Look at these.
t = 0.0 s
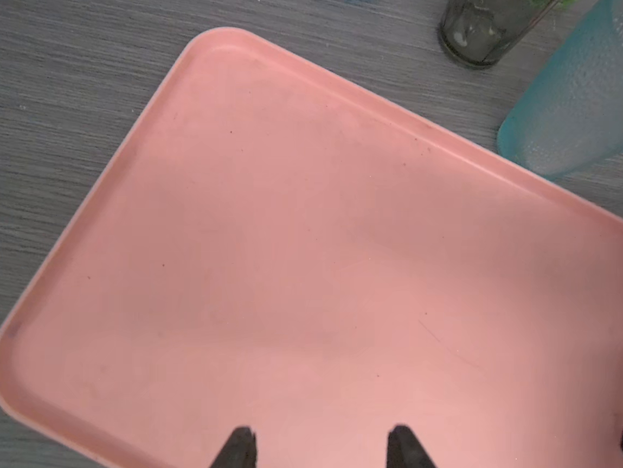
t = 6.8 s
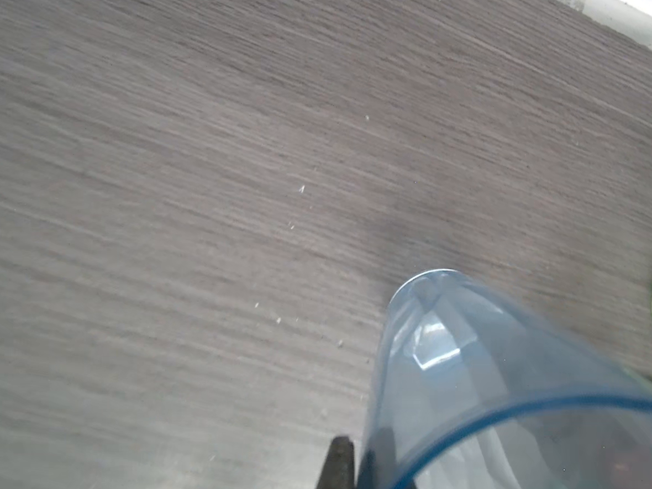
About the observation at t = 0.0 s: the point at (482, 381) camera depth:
237 millimeters
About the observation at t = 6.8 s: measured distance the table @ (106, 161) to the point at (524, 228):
246 millimeters
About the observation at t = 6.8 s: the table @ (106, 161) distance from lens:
215 millimeters
